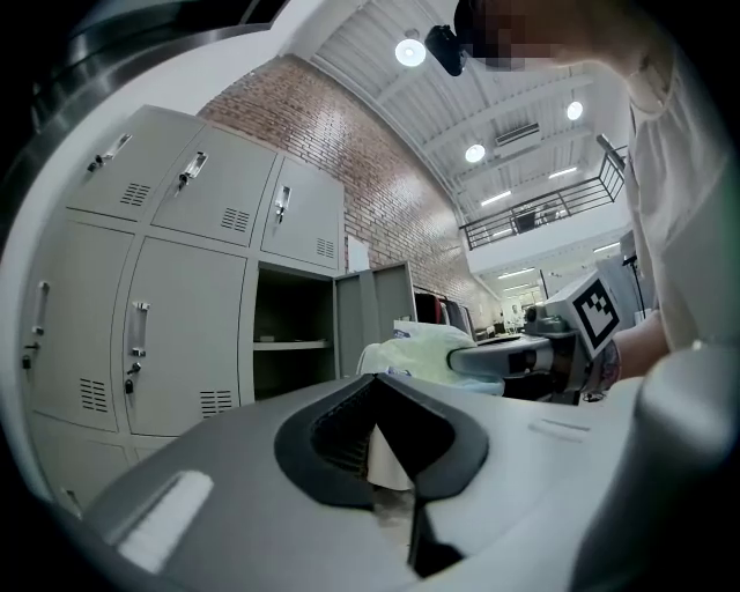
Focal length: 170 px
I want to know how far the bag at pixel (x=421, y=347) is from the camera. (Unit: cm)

18.4 centimetres.

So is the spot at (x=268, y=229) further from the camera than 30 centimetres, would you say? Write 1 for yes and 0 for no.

1

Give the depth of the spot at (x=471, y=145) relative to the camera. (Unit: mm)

3389 millimetres.

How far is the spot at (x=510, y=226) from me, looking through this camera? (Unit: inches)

154.1 inches.

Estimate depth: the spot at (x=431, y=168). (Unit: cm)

413.8 centimetres.

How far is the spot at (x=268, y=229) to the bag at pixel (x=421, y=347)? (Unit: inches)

19.7 inches.

